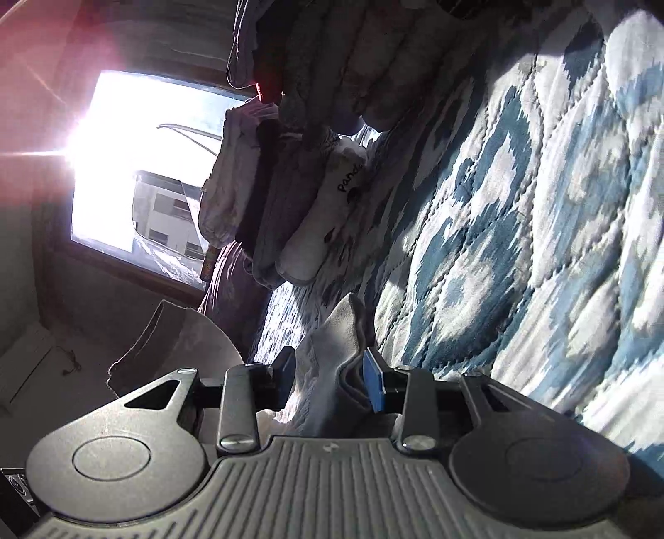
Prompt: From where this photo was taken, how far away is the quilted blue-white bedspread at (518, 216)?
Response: Around 4.1 in.

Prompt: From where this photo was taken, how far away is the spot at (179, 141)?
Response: Around 61.5 in.

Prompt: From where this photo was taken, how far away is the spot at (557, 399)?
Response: Around 2.6 in.

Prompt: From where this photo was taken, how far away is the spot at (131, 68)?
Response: Around 51.5 in.

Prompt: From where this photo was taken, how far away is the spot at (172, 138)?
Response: Around 61.3 in.

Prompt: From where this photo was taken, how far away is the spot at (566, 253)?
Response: Around 3.1 in.

